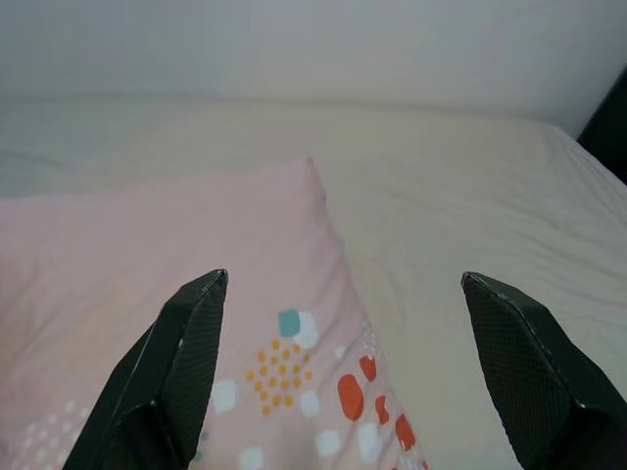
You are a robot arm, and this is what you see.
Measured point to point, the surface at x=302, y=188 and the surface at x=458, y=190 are 0.476 m apart.
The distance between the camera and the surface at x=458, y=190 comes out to 0.809 m.
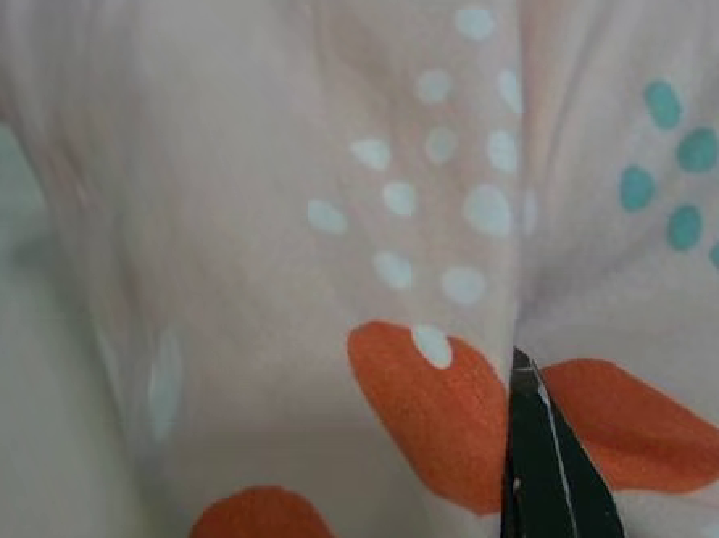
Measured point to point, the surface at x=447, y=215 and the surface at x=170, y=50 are 0.047 m apart.
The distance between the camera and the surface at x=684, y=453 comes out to 0.093 m.
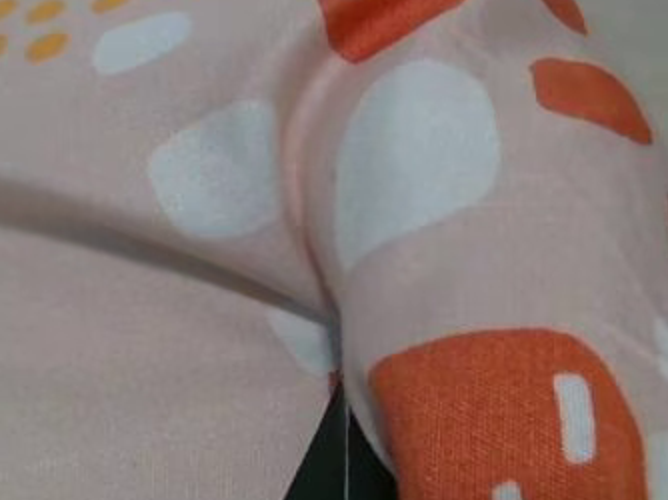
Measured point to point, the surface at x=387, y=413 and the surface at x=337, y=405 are 0.011 m apart.
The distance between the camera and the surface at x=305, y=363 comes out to 0.104 m.
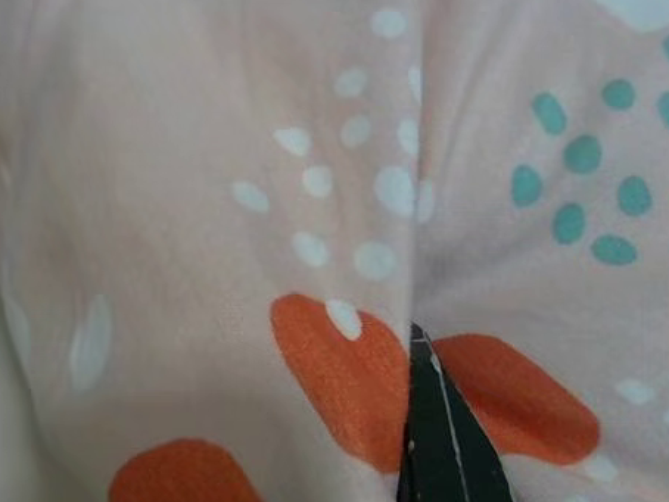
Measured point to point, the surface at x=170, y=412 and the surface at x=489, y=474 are 0.039 m apart.
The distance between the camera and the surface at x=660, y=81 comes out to 0.111 m.
